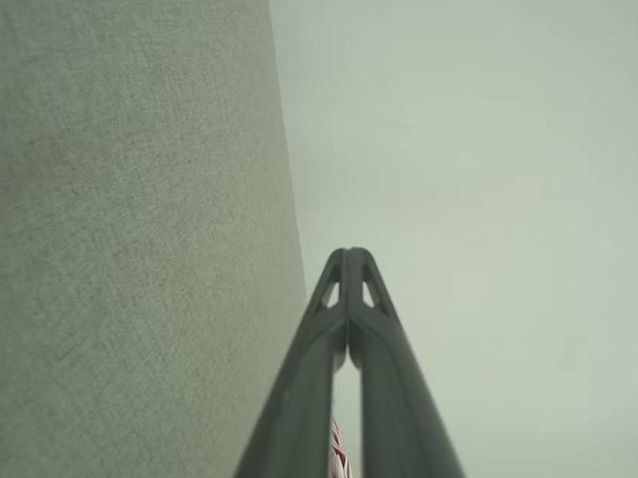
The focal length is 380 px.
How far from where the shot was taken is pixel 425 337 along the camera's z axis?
74.8cm

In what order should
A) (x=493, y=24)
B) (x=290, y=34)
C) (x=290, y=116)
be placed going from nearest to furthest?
(x=493, y=24) < (x=290, y=34) < (x=290, y=116)

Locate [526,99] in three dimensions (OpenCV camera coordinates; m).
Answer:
(0.292, -0.198, 0.494)

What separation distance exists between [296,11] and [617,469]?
109.2 centimetres

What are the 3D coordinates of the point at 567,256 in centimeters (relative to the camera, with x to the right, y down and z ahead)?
(41.0, 2.9, 58.7)

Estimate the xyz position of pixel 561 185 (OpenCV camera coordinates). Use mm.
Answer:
(371, -82, 539)

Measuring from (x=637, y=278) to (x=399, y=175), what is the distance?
1.416 ft

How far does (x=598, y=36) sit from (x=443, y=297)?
47.0 cm

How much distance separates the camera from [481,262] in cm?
63.8

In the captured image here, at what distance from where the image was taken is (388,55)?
0.51m

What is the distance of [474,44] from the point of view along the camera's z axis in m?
0.47

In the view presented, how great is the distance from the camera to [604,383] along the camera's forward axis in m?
0.69

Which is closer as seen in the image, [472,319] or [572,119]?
[572,119]

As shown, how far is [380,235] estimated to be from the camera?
0.66 meters

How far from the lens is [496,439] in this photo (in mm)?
782

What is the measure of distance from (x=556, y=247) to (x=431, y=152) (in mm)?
265

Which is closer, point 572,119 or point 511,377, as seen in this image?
point 572,119

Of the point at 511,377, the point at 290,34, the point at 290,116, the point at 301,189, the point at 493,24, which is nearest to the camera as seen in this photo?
the point at 493,24

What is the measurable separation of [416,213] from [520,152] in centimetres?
18.6

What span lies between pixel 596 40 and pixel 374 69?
29.2 centimetres

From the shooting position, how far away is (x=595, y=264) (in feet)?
1.91

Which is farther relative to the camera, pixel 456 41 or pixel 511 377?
pixel 511 377

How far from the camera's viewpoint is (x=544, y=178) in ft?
1.78
